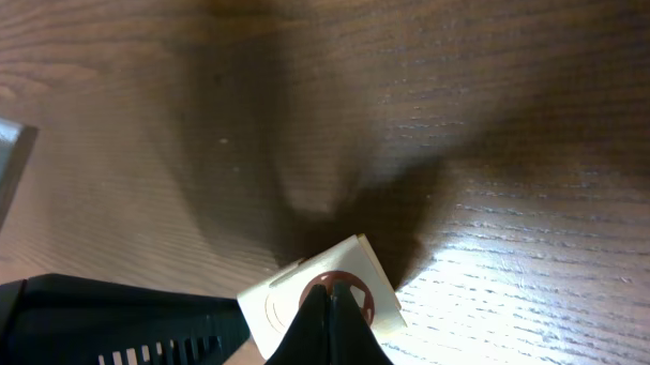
farther target (point x=505, y=133, point x=411, y=216) ... point x=411, y=216
